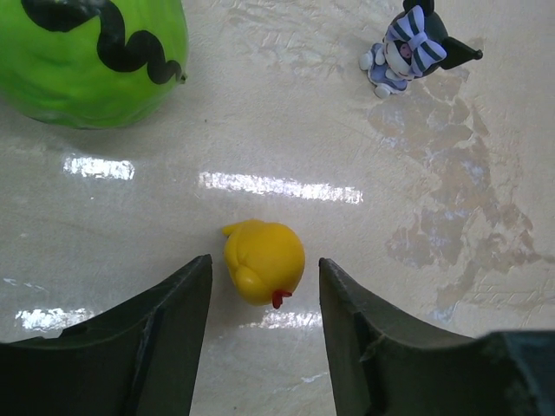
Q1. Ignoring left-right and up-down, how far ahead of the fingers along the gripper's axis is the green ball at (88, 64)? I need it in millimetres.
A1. About 27 millimetres.

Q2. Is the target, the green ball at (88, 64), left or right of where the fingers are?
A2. Left.

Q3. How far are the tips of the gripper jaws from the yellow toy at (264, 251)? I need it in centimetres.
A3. About 1.1 centimetres.

